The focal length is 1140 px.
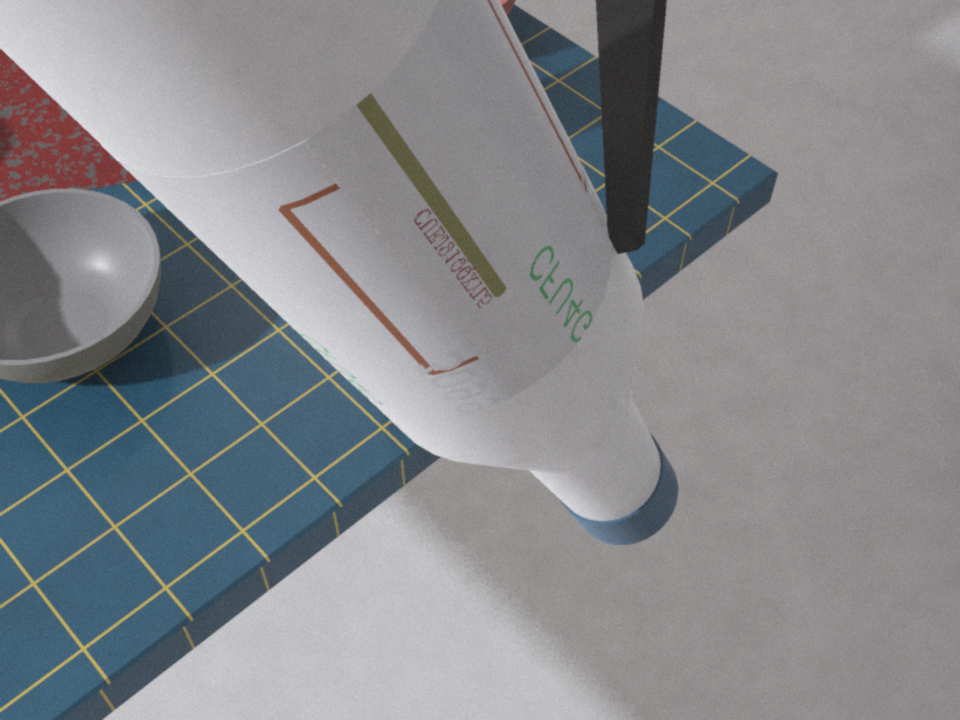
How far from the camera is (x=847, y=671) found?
1279 millimetres

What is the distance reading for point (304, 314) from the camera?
7.18 inches

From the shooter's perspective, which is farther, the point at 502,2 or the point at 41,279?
the point at 502,2

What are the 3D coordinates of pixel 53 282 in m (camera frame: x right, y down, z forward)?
(-0.246, -0.045, 0.659)

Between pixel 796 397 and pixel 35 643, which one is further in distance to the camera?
pixel 796 397

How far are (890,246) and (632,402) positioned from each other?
59.82 inches

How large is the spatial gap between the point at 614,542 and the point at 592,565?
1.07 m

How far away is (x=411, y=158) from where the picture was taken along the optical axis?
155 millimetres

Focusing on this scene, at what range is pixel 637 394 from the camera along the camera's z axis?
1.51 metres

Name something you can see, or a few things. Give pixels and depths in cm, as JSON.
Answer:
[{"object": "bottle", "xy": [387, 214], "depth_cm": 16.0}]

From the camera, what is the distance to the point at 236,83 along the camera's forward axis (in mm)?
135

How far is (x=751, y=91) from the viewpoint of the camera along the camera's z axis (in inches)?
74.07

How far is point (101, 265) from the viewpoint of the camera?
660 mm

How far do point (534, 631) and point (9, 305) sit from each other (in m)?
0.81

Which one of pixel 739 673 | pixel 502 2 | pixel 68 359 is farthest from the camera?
pixel 739 673

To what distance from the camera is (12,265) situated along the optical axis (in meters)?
0.65

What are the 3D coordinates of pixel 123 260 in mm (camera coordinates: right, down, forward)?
(-204, -57, 654)
